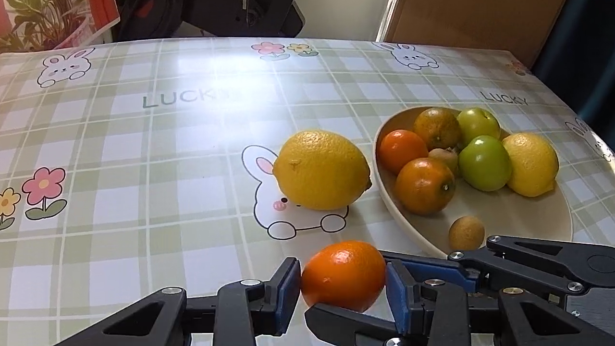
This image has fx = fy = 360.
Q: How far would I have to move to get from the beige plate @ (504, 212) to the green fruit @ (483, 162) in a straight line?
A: ~0.051 metres
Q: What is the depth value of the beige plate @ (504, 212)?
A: ~0.287 metres
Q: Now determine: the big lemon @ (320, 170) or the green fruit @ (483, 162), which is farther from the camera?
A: the green fruit
